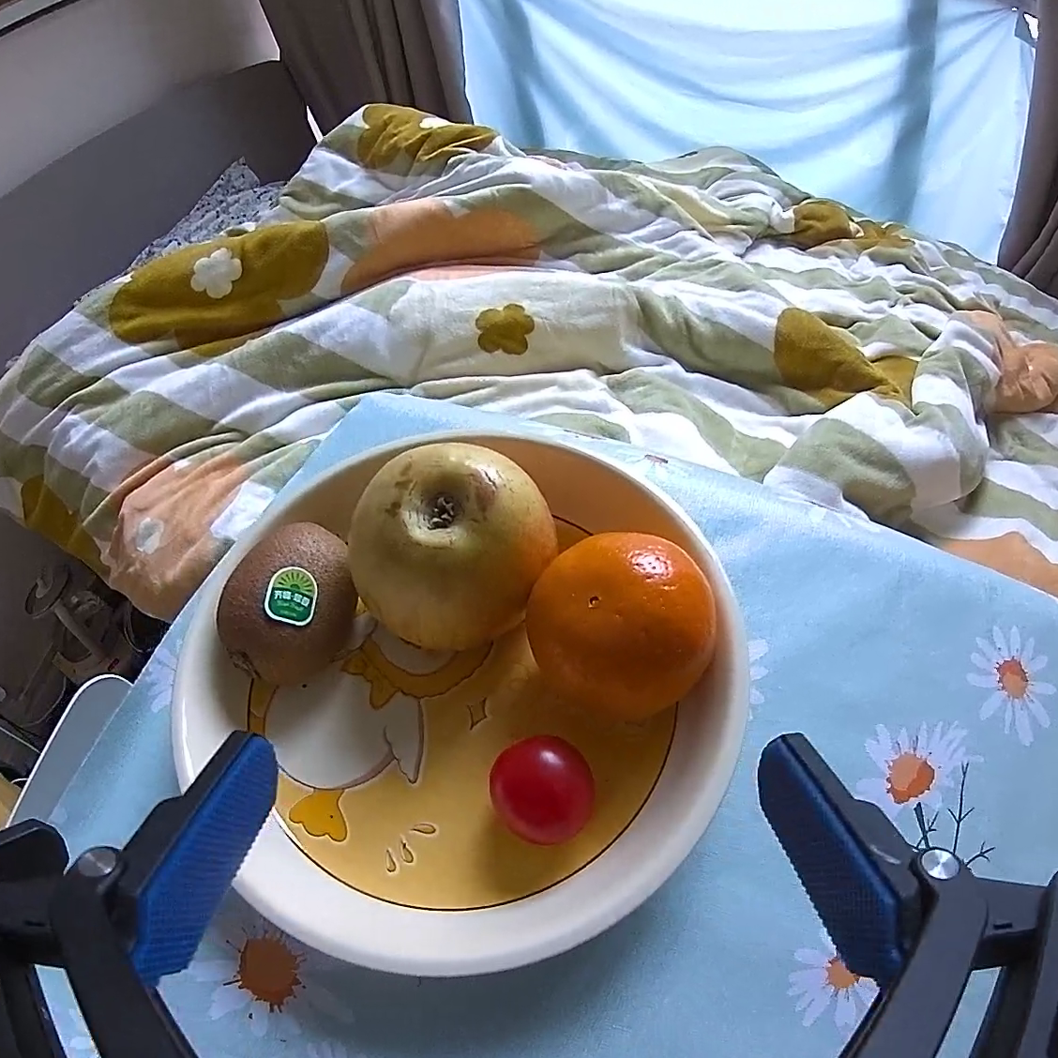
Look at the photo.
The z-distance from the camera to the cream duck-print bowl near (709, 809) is 14.2cm.
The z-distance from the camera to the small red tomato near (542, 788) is 15.6cm.
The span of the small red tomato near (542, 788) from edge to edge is 3.0cm.
